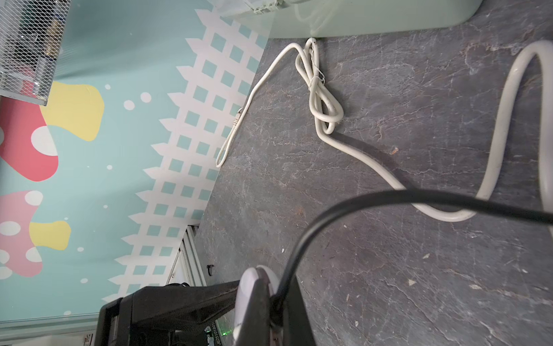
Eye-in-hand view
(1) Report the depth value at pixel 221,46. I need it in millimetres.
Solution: I'd say 536 mm.
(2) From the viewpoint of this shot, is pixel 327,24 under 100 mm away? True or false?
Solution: false
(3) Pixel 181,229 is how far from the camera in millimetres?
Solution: 644 mm or so.
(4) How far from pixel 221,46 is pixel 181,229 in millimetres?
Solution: Approximately 468 mm.
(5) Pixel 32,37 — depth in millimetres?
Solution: 290 mm or so.
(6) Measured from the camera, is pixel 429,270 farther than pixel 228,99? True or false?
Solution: false
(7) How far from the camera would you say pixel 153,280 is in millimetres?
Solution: It's roughly 654 mm from the lens.
